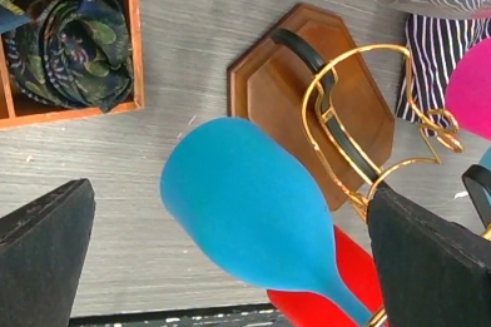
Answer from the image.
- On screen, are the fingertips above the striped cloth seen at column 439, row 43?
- No.
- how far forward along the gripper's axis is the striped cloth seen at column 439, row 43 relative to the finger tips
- Approx. 31.5 cm.
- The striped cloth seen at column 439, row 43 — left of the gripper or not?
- No.
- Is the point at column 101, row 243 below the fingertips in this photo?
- Yes.
